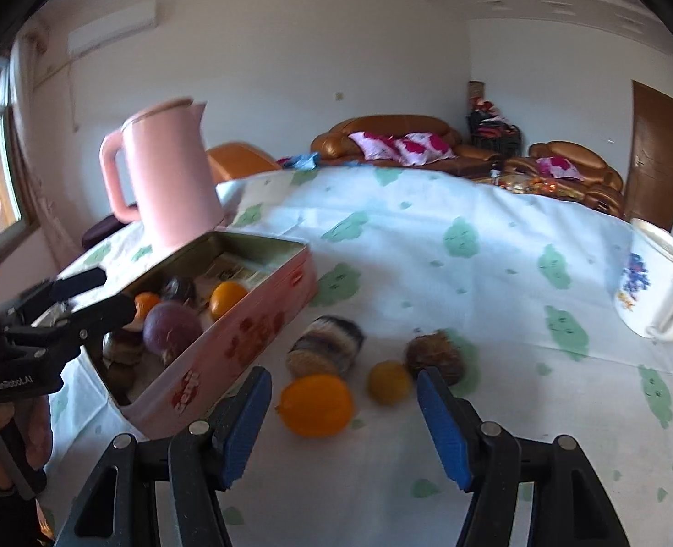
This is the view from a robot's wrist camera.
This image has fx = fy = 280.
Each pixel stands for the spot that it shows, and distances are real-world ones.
range the point at [236, 113] to the point at [446, 326]: 260.4 cm
depth reading for the point at [420, 528]: 8.8 cm
the point at [393, 58] minus the point at [446, 326] depth: 239.2 cm
the point at [489, 357] or the point at [228, 217] in front: the point at [489, 357]
additional distance the point at [355, 96] beyond the point at [236, 113]: 50.7 cm
Euclidean distance the point at [228, 217] to the point at [489, 357]: 44.0 cm
3D dist the point at [393, 58] to the point at [355, 96]: 80.4 cm
